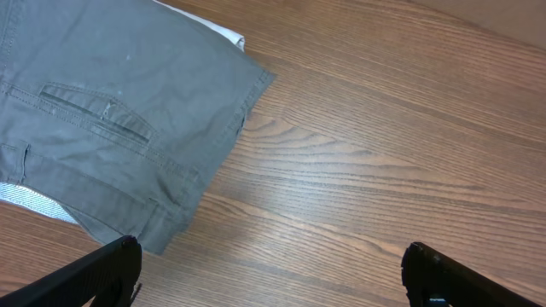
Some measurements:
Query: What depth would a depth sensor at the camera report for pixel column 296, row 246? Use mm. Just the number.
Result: 377
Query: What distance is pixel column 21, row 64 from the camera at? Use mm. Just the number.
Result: 295
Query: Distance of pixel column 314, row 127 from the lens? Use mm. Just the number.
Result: 399
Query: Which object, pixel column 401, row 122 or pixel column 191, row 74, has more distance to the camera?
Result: pixel column 401, row 122
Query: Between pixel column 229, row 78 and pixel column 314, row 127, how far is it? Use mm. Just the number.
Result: 144
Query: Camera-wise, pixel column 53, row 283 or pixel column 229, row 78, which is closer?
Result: pixel column 53, row 283
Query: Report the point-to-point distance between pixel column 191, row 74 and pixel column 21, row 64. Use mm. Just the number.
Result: 179
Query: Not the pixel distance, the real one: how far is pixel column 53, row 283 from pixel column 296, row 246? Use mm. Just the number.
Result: 340
